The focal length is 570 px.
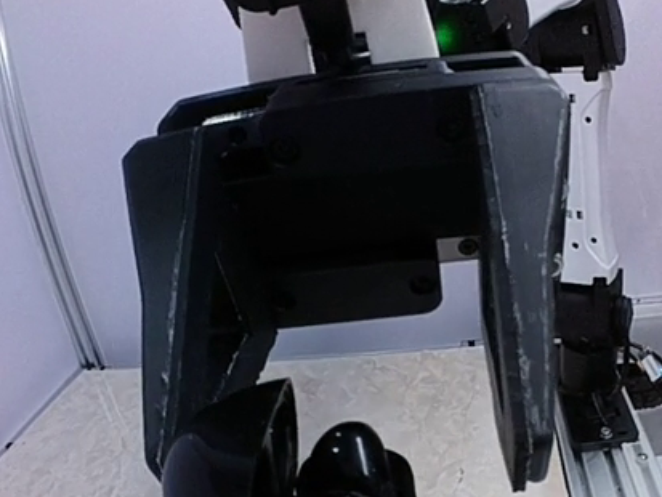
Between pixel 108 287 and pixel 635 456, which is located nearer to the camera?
pixel 635 456

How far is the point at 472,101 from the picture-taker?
11.7 centimetres

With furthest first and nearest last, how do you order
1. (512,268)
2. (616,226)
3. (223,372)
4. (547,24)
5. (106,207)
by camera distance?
1. (106,207)
2. (616,226)
3. (547,24)
4. (223,372)
5. (512,268)

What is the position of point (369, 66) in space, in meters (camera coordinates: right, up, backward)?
(0.010, 0.047, -0.140)

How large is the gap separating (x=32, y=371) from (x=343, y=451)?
0.88 meters

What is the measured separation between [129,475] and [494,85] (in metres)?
0.61

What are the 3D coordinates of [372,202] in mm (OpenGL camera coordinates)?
(10, 11, -141)

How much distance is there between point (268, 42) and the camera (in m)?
0.14

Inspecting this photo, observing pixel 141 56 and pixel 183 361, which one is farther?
pixel 141 56

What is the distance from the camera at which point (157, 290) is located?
105 millimetres

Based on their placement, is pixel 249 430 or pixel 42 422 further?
pixel 42 422

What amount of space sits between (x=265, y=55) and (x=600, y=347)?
49.0 cm

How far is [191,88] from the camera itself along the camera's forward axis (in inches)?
29.85

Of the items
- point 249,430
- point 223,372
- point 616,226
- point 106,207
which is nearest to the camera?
point 249,430

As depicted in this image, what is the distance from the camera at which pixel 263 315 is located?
0.485 feet

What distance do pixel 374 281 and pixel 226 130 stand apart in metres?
0.06

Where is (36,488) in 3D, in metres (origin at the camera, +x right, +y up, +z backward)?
(-0.358, -0.279, -0.574)

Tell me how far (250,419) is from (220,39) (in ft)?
2.41

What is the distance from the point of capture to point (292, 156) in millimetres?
133

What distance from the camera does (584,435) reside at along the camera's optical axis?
0.49 meters

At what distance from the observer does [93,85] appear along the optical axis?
2.562ft

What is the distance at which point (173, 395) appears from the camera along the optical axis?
0.09 m

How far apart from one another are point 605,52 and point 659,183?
35.4 centimetres
